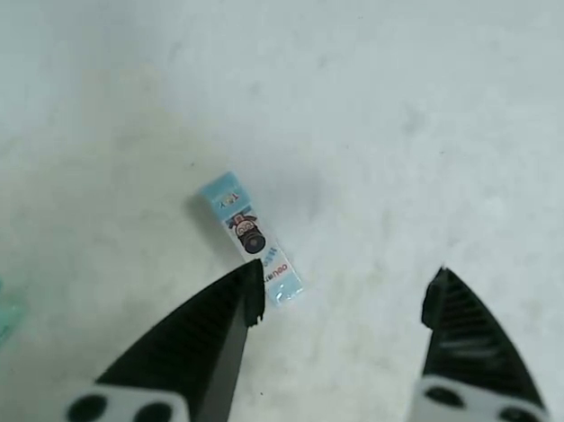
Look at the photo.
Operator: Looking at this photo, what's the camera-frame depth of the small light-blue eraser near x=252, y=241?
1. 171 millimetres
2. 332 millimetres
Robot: 1
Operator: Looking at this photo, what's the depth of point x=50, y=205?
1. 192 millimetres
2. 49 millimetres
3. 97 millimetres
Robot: 1
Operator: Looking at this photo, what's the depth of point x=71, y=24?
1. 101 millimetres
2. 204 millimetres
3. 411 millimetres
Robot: 2
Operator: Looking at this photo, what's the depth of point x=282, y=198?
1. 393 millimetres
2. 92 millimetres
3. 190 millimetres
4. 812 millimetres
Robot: 3
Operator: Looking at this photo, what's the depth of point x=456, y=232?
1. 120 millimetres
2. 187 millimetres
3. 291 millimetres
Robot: 2
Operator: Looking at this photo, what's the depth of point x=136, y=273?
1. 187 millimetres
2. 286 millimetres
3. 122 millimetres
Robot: 1
